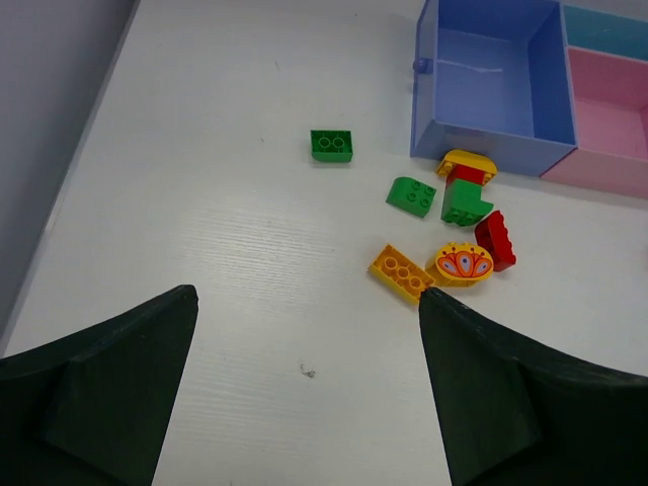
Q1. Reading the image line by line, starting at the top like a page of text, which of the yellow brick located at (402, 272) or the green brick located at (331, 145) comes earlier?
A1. the green brick

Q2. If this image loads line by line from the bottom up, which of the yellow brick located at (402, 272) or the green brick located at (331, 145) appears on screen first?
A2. the yellow brick

